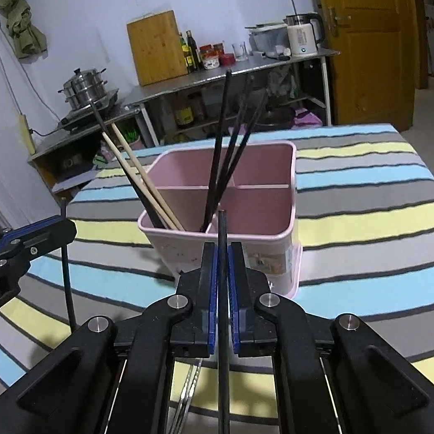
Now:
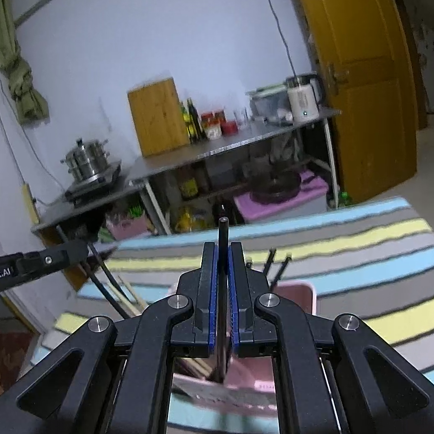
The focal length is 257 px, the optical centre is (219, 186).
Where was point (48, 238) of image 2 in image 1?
[43, 167]
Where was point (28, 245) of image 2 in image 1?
[23, 175]
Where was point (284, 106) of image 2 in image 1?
[283, 43]
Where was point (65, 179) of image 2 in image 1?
[61, 110]
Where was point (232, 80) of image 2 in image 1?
[232, 14]
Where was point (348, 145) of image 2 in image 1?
[345, 87]
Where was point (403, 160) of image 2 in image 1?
[399, 112]
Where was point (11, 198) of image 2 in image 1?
[7, 130]
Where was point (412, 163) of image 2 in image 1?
[408, 116]
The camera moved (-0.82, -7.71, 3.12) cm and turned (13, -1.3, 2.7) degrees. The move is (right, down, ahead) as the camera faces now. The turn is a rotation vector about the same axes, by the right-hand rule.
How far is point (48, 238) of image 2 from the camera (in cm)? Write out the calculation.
Same point in image 1: (43, 167)
Lens distortion: too large to triangulate
Estimated depth ≈ 122.6 cm
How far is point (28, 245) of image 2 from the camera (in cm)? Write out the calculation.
Same point in image 1: (23, 175)
Lens distortion: too large to triangulate
Estimated depth ≈ 108.5 cm
